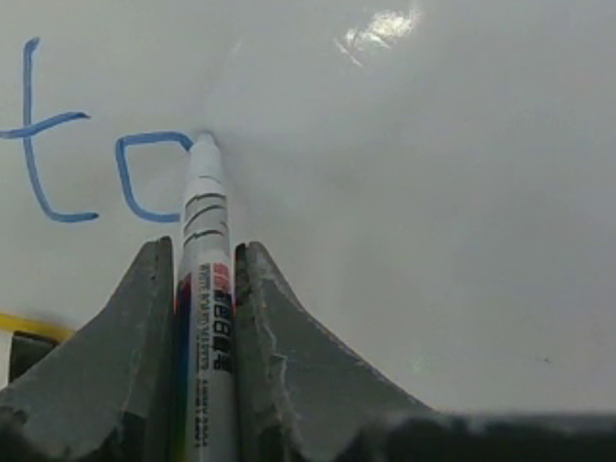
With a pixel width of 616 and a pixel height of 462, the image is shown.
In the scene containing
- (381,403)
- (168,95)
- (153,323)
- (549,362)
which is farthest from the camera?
(549,362)

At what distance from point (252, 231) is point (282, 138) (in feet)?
0.099

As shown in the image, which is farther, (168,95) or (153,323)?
(168,95)

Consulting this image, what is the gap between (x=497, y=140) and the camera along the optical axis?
0.689 feet

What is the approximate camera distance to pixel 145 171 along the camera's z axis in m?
0.218

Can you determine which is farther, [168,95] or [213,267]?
[168,95]

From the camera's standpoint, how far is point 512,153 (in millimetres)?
212

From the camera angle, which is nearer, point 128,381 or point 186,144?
point 128,381

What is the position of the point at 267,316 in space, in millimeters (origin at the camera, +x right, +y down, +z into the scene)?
(-5, 11, 107)

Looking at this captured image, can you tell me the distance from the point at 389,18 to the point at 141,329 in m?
0.117

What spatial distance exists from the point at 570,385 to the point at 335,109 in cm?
11.6

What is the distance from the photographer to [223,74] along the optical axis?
201 millimetres

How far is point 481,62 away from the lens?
198 mm

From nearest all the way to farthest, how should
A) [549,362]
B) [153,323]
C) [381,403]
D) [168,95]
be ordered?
[381,403]
[153,323]
[168,95]
[549,362]

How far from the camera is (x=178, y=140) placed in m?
0.213

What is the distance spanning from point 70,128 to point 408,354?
0.118 m

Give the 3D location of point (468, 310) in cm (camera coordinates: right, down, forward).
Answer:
(4.4, 2.2, 24.3)

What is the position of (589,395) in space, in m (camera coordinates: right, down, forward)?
(0.082, 0.048, 0.262)

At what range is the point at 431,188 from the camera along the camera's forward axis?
0.719 ft

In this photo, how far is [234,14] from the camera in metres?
0.192

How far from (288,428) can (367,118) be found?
0.471 ft

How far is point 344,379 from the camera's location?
0.088m
